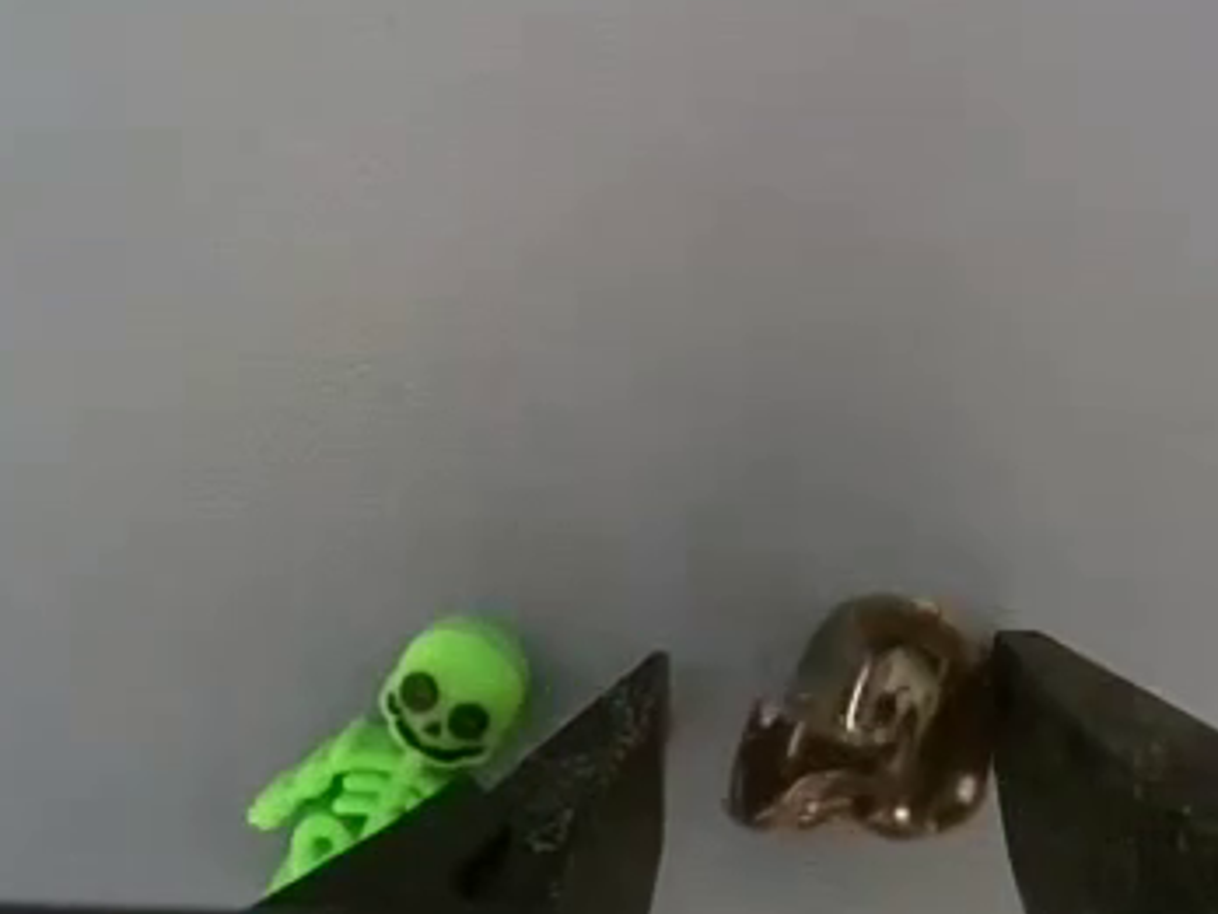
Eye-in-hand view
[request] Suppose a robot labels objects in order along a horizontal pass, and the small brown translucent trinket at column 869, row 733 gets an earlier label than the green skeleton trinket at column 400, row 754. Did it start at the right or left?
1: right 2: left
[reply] 1: right
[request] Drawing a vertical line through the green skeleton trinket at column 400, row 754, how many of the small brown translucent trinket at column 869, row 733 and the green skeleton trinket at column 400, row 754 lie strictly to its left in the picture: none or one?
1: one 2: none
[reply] 2: none
